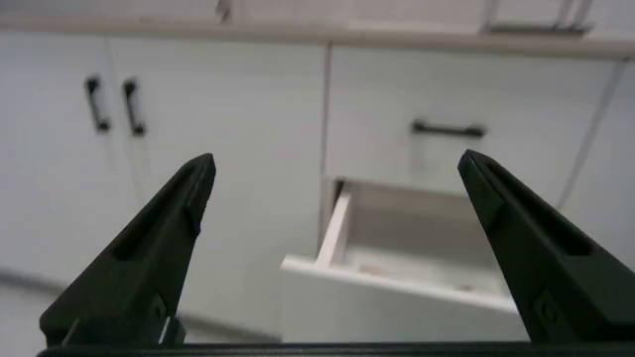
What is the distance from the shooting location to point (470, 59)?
17.68 inches

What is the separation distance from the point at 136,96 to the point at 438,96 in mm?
510

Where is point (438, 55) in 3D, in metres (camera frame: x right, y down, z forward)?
(0.170, -0.180, 0.454)

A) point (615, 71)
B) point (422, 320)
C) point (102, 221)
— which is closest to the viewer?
point (422, 320)

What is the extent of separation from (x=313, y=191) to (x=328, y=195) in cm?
2.9

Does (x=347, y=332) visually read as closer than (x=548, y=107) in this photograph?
Yes

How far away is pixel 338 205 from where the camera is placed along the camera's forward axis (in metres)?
0.552

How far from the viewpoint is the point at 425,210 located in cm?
76.7

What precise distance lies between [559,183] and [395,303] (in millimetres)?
344

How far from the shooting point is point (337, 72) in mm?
493

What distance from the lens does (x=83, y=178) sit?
0.680m

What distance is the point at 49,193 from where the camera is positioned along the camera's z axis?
2.363 feet

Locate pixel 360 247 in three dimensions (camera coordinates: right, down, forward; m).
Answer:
(0.091, 0.131, 0.670)

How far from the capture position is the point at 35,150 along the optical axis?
0.681 m

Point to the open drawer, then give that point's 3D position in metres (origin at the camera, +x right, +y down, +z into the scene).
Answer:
(398, 263), at (0.160, 0.156, 0.636)

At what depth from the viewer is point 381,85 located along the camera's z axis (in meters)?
0.488

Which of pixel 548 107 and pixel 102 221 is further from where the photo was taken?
pixel 102 221

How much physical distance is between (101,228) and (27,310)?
40.9 cm
